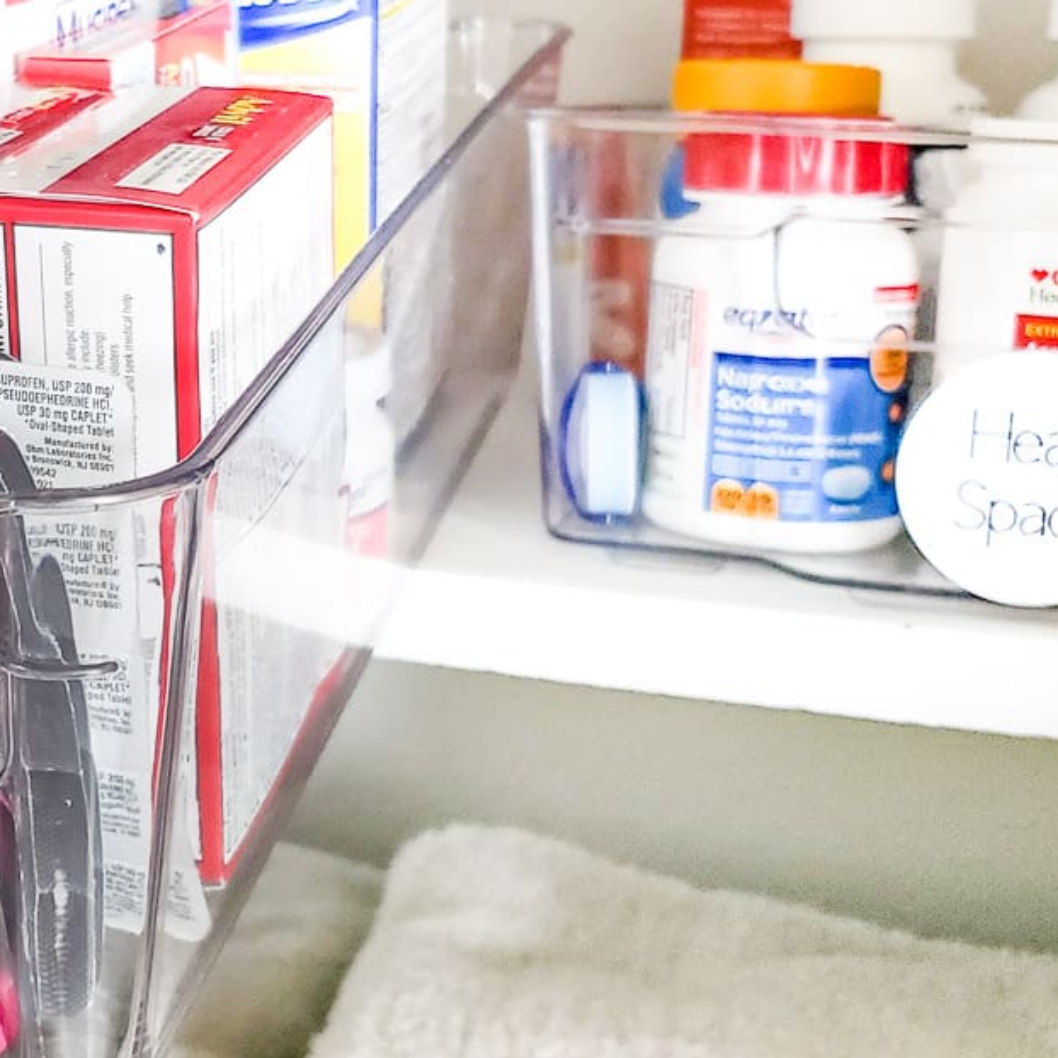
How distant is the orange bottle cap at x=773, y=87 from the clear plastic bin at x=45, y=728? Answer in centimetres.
21.9 cm

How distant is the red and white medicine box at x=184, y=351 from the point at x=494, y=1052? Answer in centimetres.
22.5 cm

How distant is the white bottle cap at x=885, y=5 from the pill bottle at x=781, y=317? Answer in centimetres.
8.9 cm

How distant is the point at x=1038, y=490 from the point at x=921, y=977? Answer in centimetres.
14.6 cm

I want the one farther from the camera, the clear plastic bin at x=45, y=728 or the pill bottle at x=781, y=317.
the pill bottle

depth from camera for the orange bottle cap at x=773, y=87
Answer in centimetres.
57.0 cm

